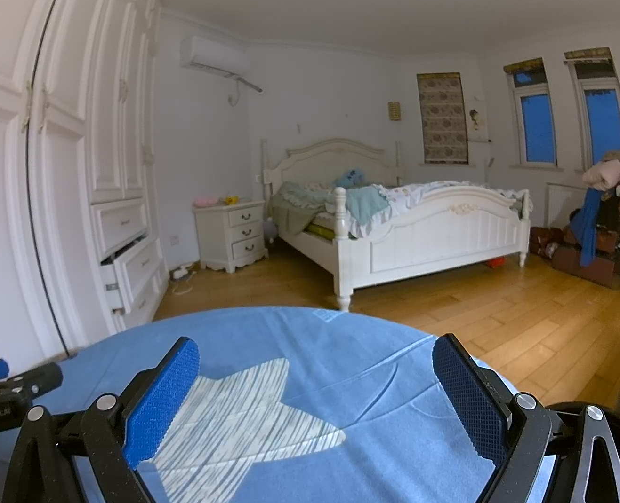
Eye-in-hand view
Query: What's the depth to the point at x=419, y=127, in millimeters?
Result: 3758
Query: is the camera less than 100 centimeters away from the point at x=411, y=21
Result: Nope
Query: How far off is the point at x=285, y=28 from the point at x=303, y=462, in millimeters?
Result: 3937
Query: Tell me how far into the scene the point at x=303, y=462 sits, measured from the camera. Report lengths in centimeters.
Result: 17.5
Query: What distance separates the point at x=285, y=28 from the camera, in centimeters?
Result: 281.6
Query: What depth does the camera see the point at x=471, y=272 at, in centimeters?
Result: 212.8
